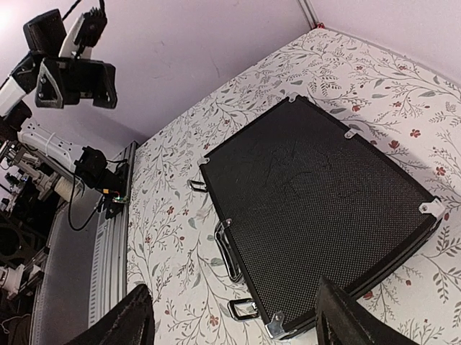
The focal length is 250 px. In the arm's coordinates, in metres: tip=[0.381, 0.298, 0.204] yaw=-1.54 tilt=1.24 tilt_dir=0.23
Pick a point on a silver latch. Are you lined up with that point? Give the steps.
Silver latch: at (436, 208)
Going straight down, the gripper lands at: (311, 321)
Error right in the picture ≈ 0.142 m
Error up in the picture ≈ 0.065 m
Picture right, in the arm's axes = (cos(yaw), sin(yaw)) = (cos(-1.54), sin(-1.54)) = (0.031, -1.000)
Picture up, in the arm's axes = (-sin(yaw), cos(yaw)) = (1.000, 0.031)
Move = error right · picture right + error up · picture up = 0.142 · (0.031, -1.000) + 0.065 · (1.000, 0.031) = (0.069, -0.140) m
Goal = tip + move = (0.381, 0.298) + (0.069, -0.140) = (0.450, 0.158) m
Distance to move = √(0.069² + (-0.140)²) = 0.156 m
Lined up (within 0.02 m)? 0.156 ≥ 0.02, so no
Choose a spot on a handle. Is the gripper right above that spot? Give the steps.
Handle: at (234, 302)
Going straight down, the gripper lands at: (311, 321)
Error right in the picture ≈ -0.111 m
Error up in the picture ≈ 0.046 m
Picture right, in the arm's axes = (cos(yaw), sin(yaw)) = (cos(-1.54), sin(-1.54)) = (0.031, -1.000)
Picture up, in the arm's axes = (-sin(yaw), cos(yaw)) = (1.000, 0.031)
Move = error right · picture right + error up · picture up = -0.111 · (0.031, -1.000) + 0.046 · (1.000, 0.031) = (0.043, 0.112) m
Goal = tip + move = (0.381, 0.298) + (0.043, 0.112) = (0.424, 0.410) m
Distance to move = √(0.043² + 0.112²) = 0.120 m
Lined up (within 0.02 m)? 0.120 ≥ 0.02, so no
